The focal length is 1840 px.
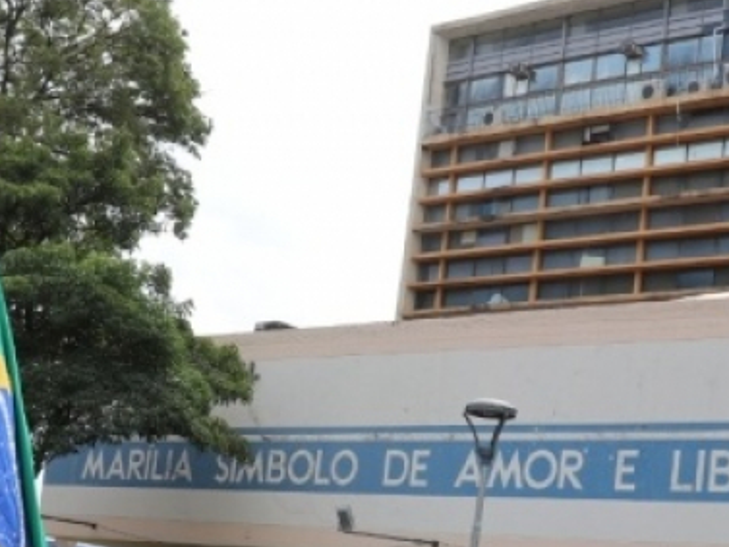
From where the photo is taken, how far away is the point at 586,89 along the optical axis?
211 feet

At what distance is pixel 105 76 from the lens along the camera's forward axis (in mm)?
35130

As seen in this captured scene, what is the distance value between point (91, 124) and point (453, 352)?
907 centimetres

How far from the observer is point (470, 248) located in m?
67.4

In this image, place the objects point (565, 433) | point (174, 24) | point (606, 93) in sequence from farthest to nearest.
1. point (606, 93)
2. point (174, 24)
3. point (565, 433)

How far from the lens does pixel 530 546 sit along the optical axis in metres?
28.3

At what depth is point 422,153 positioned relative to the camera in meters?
69.4

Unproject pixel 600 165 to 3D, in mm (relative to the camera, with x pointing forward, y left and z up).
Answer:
(63551, -7985, 3637)

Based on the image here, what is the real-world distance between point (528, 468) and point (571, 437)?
966 mm

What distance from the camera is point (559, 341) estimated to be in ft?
94.9

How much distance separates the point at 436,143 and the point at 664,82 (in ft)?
33.7

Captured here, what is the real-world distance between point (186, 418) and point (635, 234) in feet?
113

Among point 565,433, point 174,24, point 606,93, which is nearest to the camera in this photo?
point 565,433

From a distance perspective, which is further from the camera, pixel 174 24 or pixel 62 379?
pixel 174 24

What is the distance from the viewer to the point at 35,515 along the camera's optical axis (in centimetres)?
675

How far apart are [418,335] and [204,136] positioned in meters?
7.41

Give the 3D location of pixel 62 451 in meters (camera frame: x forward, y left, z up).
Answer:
(29.36, 4.85, -2.85)

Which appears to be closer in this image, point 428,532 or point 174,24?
point 428,532

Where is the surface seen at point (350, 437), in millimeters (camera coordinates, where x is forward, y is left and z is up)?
(31523, 232, -2816)

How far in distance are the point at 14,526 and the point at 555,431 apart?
2221 centimetres

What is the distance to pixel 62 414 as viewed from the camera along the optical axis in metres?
28.6

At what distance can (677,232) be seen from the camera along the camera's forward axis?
198 ft

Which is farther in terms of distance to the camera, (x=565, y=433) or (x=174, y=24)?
(x=174, y=24)
